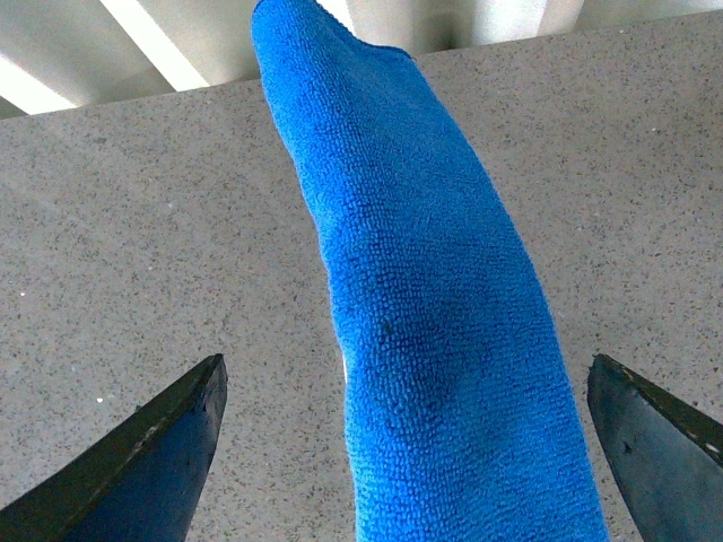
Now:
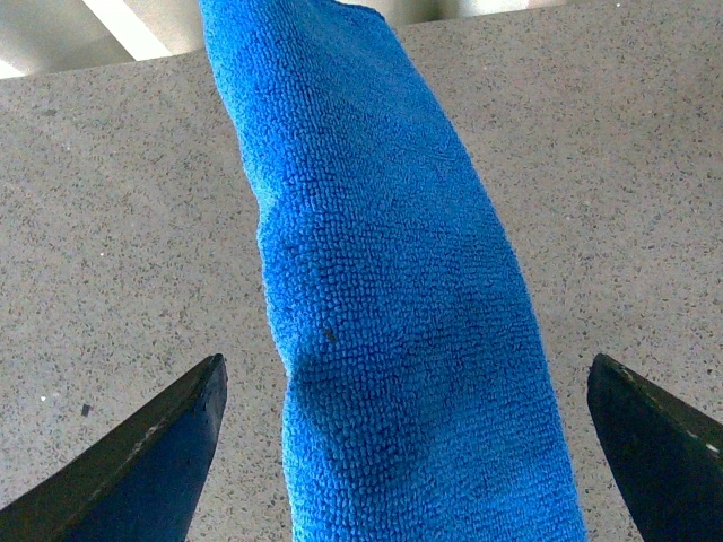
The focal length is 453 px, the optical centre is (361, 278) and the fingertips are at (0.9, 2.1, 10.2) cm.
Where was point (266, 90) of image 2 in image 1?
[324, 131]
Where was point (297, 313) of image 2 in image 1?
[359, 312]
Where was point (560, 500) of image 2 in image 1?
[577, 471]
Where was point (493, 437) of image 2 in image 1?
[517, 416]
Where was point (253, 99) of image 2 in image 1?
[313, 138]
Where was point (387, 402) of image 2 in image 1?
[433, 382]
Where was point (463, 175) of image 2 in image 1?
[486, 195]
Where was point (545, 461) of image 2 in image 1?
[562, 438]
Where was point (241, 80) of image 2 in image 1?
[301, 122]
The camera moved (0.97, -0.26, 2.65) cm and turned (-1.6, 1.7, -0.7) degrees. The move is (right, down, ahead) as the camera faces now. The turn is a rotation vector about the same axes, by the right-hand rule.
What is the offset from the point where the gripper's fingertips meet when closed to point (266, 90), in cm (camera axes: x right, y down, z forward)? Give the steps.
Same point in image 1: (324, 131)
Lens distortion: small
Without the rotation = (324, 131) rotated by (1.6, -1.7, 0.7) degrees = (312, 116)
Parallax in x = 312 - 266 = 46 px
Pixels from centre = 312 - 361 = -49 px
Depth = (focal length * move right - pixels from centre * move ahead) / parallax = (453 * 0.97 - (-49) * 2.65) / 46 = (439.41 - (-129.85)) / 46 = 569.26 / 46 = 12.4 cm
Right of the camera = (x - centre x) * depth / focal length = (266 - 361) * 12.4 / 453 = -2.6 cm
Down from the camera = (y - centre y) * depth / focal length = (90 - 278) * 12.4 / 453 = -5.1 cm
Offset = (right, down, depth) - fingertips = (-2.6, -5.1, 12.4) - (0.9, 2.1, 10.2) = (-3.5, -7.2, 2.2) cm
Is that point where the fingertips would close? no
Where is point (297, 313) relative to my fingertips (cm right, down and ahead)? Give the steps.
Same point in image 1: (359, 312)
Lens distortion: small
Without the rotation = (359, 312) rotated by (1.6, -1.7, 0.7) degrees = (345, 299)
Parallax in x = 345 - 297 = 48 px
Pixels from centre = 345 - 361 = -16 px
Depth = (focal length * move right - pixels from centre * move ahead) / parallax = (453 * 0.97 - (-16) * 2.65) / 48 = (439.41 - (-42.4)) / 48 = 481.81 / 48 = 10.0 cm
Right of the camera = (x - centre x) * depth / focal length = (297 - 361) * 10.0 / 453 = -1.4 cm
Down from the camera = (y - centre y) * depth / focal length = (313 - 278) * 10.0 / 453 = 0.8 cm
Offset = (right, down, depth) - fingertips = (-1.4, 0.8, 10.0) - (0.9, 2.1, 10.2) = (-2.3, -1.3, -0.2) cm
Is that point where the fingertips would close? maybe
